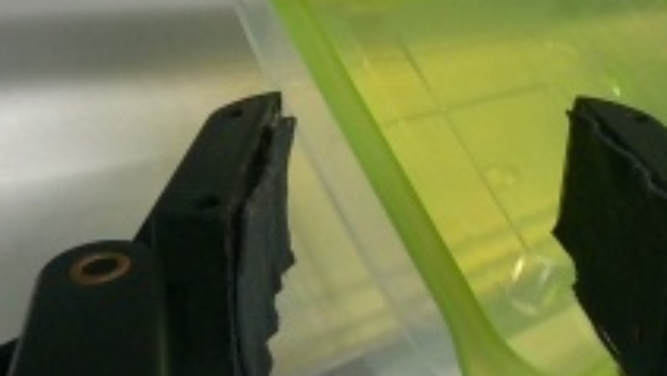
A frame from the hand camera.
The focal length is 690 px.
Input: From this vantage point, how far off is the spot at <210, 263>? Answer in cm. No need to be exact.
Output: 7 cm, roughly.
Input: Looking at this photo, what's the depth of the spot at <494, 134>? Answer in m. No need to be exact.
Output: 0.17 m.
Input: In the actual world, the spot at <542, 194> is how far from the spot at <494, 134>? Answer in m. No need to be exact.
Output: Roughly 0.02 m.
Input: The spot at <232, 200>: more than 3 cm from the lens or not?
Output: yep
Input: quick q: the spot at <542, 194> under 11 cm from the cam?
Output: nope
